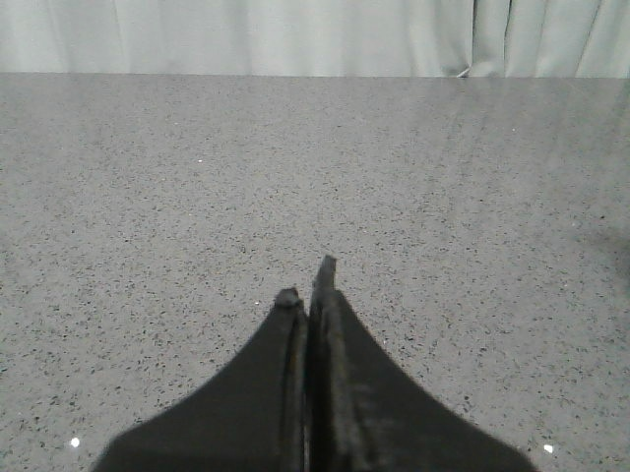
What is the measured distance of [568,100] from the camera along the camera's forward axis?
691 mm

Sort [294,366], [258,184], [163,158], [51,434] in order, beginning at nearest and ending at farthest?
[294,366]
[51,434]
[258,184]
[163,158]

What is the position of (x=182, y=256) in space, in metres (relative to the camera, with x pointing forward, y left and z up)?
(0.385, 0.106, -0.033)

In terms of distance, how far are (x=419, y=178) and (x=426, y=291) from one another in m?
0.170

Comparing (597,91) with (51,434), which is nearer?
(51,434)

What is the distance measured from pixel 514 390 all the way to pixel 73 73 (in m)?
0.726

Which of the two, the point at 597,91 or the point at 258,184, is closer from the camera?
the point at 258,184

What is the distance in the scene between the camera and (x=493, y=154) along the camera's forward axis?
1.791ft

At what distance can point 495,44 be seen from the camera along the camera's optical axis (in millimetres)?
744

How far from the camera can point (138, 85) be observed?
69.5 cm

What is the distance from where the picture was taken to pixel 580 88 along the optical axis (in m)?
0.736

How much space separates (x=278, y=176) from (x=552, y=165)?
11.78 inches

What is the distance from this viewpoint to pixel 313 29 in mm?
721

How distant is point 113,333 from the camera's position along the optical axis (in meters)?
0.317

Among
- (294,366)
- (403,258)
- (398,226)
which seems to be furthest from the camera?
(398,226)

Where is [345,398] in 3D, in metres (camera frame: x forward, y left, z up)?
(0.074, -0.004, -0.028)

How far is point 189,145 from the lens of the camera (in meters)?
0.546

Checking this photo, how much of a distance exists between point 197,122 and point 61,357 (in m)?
0.360

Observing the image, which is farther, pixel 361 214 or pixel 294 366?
pixel 361 214

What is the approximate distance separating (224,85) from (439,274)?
0.469m

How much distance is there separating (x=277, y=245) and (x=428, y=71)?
49.2cm

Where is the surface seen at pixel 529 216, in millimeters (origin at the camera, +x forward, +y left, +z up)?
(444, -195, -2)

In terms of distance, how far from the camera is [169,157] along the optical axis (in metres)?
0.520
